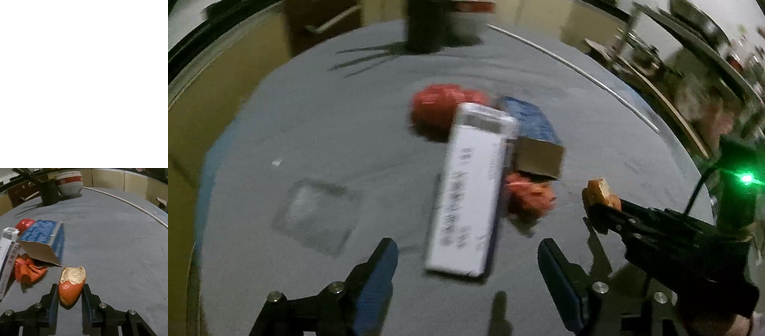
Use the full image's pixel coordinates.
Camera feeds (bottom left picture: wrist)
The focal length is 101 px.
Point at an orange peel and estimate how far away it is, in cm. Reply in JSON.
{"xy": [72, 285], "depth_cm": 10.5}
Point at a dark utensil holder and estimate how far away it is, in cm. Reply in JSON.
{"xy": [49, 192], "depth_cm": 31.1}
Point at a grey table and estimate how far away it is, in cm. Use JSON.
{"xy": [124, 251], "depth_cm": 15.8}
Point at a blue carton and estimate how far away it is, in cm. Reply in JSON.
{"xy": [45, 241], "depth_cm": 13.8}
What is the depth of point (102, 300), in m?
0.117
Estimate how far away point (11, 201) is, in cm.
53.4
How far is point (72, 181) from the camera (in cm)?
29.3
